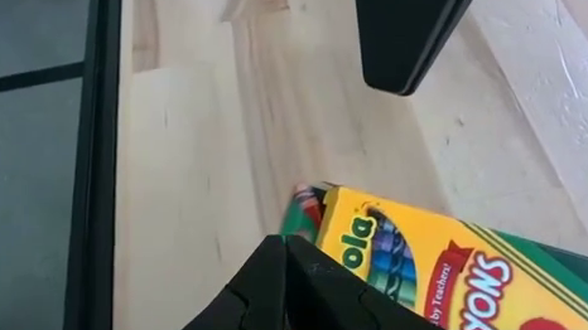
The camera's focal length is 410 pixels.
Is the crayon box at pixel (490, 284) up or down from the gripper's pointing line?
down
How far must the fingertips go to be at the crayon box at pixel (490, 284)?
8.3 cm
